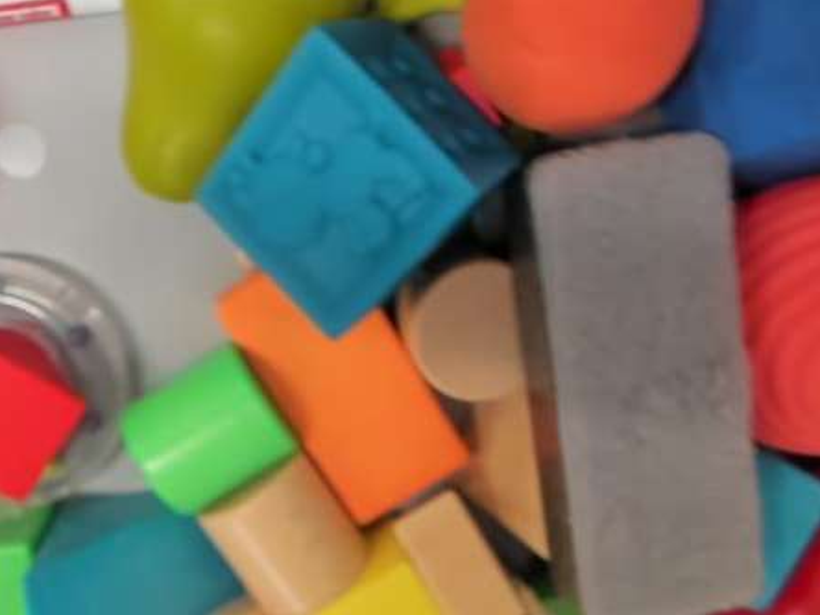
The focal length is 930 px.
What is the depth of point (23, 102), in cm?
29.2
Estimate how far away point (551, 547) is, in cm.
27.6
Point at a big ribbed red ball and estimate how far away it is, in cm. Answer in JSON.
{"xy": [798, 226], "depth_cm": 25.2}
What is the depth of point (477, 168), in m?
0.227
